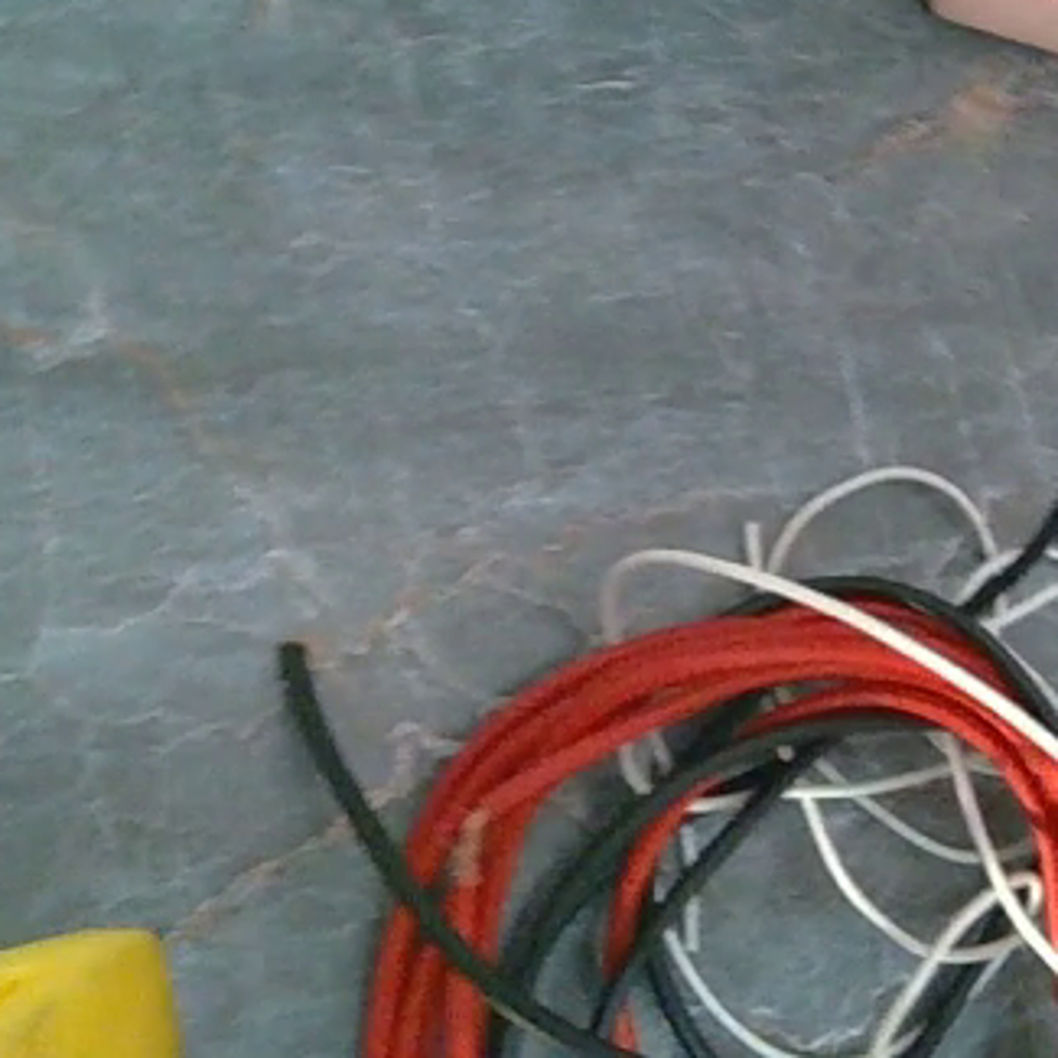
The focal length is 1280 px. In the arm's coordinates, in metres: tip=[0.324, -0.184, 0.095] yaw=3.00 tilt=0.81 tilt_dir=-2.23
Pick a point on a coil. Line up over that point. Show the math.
Coil: at (779, 968)
Going straight down, the gripper lands at: (453, 929)
Gap right in the picture: about 0.056 m
Gap up in the picture: about -0.009 m
Picture right, in the arm's axes = (cos(yaw), sin(yaw)) = (cos(3.00), sin(3.00)) = (-0.990, 0.141)
Picture up, in the arm's axes = (-sin(yaw), cos(yaw)) = (-0.141, -0.990)
Move = gap right * picture right + gap up * picture up = 0.056 * (-0.990, 0.141) + (-0.009) * (-0.141, -0.990) = (-0.054, 0.017) m
Goal = tip + move = (0.324, -0.184) + (-0.054, 0.017) = (0.270, -0.167) m
Length of the move = sqrt((-0.054)^2 + 0.017^2) = 0.057 m
Lined up to begin with (within 0.02 m)? 0.057 >= 0.02, so no
